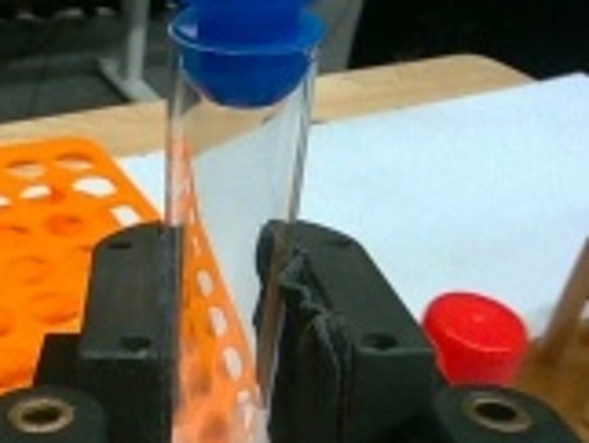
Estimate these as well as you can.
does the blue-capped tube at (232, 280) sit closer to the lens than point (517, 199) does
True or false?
true
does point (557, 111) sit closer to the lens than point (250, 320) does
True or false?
false
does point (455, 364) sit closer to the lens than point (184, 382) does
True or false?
false
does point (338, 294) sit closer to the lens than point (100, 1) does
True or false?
true
